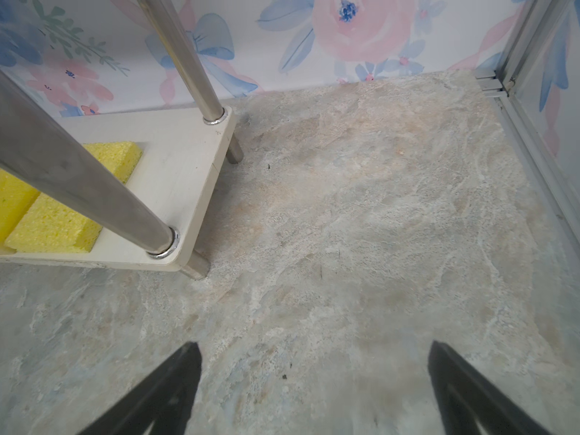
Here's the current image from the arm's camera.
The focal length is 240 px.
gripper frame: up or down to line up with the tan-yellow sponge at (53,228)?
down
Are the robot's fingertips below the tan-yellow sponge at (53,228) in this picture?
yes
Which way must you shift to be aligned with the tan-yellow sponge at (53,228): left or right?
left
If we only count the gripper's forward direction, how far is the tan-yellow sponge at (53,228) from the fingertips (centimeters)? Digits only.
13.7
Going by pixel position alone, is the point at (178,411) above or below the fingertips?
below
